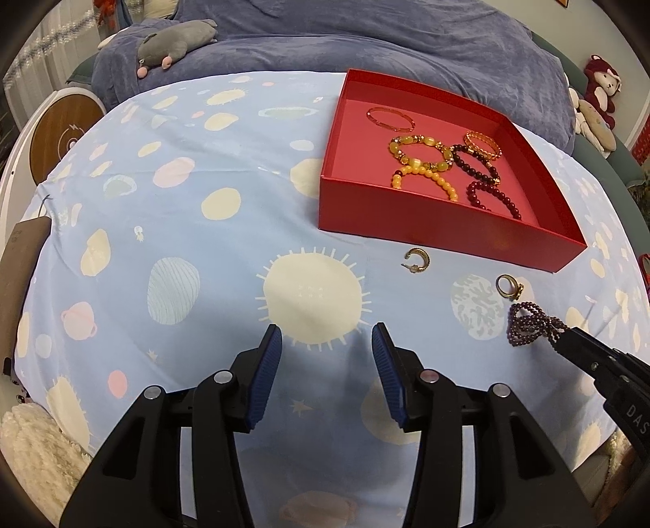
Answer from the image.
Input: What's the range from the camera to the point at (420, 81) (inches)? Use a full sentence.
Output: The distance from the camera to the point at (420, 81) is 25.1 inches.
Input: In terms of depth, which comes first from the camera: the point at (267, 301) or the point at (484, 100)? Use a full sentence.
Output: Of the point at (267, 301) and the point at (484, 100), the lower depth value goes to the point at (267, 301).
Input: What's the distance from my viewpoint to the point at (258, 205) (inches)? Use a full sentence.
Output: The z-distance from the camera to the point at (258, 205) is 7.2 inches.
